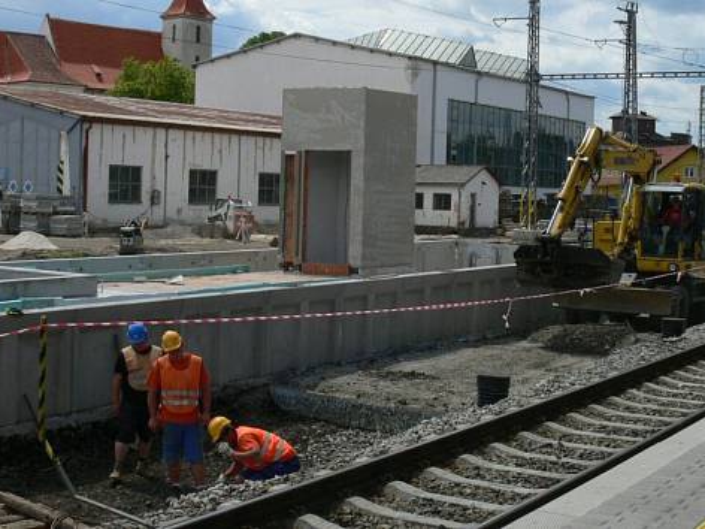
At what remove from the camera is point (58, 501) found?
1069 centimetres

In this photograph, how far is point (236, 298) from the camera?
1585 cm

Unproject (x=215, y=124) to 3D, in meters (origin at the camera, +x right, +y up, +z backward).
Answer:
(-6.46, 6.60, -52.85)

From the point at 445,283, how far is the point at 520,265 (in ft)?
4.98

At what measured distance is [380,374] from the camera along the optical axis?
16.8m

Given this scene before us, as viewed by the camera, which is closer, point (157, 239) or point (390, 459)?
point (390, 459)

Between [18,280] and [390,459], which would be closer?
[390,459]

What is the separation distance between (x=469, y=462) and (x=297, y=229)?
15572mm

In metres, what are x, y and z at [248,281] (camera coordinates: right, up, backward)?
(-2.11, -0.35, -22.72)

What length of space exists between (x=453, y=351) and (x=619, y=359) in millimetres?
3714

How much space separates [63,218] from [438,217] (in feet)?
86.4

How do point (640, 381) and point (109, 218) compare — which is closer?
point (640, 381)

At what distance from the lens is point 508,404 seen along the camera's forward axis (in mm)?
12639

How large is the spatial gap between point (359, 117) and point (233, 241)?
24047mm

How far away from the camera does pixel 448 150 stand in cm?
7677

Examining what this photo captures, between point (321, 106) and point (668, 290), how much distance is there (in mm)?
8316

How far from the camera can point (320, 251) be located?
2553 cm

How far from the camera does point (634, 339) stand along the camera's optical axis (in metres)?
20.7

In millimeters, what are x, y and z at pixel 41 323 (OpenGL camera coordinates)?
(-3366, -638, -12149)

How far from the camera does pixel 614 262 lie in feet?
70.1

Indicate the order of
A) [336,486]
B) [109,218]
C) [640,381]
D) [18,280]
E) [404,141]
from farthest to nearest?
[109,218] → [404,141] → [18,280] → [640,381] → [336,486]

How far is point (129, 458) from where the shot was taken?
1242 centimetres

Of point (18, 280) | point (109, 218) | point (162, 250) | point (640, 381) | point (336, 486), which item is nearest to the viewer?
point (336, 486)
